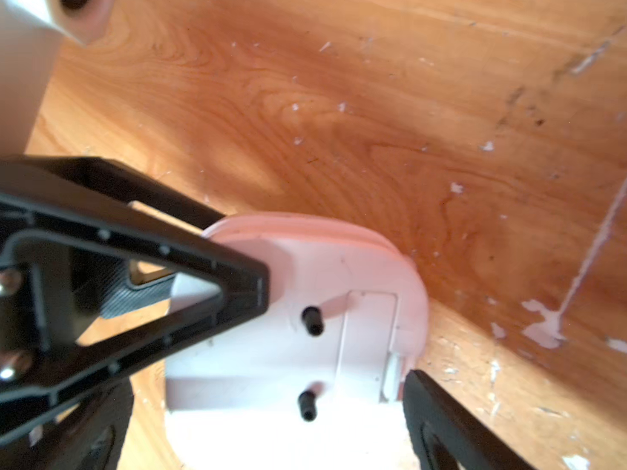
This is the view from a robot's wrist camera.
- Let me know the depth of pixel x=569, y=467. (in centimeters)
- 12.3 centimeters.
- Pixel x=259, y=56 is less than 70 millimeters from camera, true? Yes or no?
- No.
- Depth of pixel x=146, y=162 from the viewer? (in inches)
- 8.4 inches.
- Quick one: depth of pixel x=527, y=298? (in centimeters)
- 12.6 centimeters.
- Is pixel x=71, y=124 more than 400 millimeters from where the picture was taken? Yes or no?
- No.
